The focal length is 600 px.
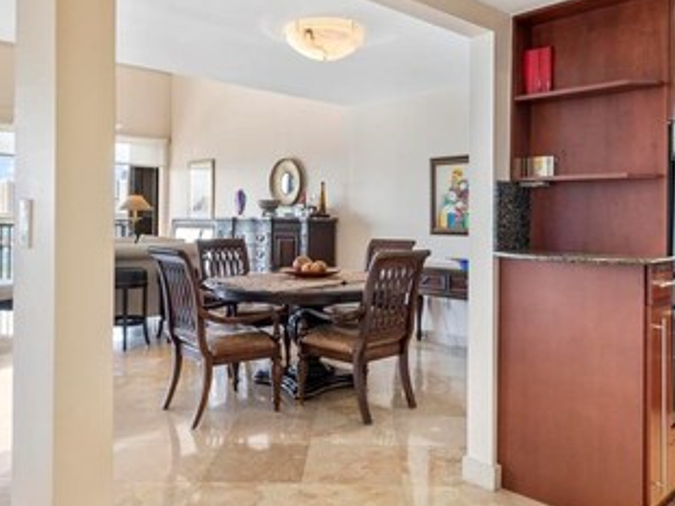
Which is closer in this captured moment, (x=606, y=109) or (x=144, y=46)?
(x=606, y=109)

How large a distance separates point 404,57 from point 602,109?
2376mm

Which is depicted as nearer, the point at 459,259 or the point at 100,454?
the point at 100,454

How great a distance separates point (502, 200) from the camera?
2.77 metres

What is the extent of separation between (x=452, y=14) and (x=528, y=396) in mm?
1693

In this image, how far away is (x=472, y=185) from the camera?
111 inches

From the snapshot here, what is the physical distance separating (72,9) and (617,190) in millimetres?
2273

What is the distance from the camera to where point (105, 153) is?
1.51 m

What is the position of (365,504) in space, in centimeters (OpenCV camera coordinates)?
(12, 106, 263)

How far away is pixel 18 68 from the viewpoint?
1.57m

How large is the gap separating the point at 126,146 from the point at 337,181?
4.04 metres

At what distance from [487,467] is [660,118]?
1.70 m

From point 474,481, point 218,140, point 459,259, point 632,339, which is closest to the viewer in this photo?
point 632,339

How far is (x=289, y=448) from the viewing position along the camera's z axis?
325cm

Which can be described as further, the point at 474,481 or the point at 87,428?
the point at 474,481

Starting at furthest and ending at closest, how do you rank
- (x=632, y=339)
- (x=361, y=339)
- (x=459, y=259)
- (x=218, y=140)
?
(x=218, y=140)
(x=459, y=259)
(x=361, y=339)
(x=632, y=339)

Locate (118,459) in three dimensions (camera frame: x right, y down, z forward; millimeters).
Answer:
(-1090, 1017, 3089)

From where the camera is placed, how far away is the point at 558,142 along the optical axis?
2807mm

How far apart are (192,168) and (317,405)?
6.07m

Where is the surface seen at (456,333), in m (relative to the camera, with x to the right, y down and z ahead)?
(1.16, 0.76, 5.90)

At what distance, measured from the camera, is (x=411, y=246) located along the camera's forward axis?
5.42 m

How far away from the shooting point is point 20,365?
1.62m

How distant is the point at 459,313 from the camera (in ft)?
19.2
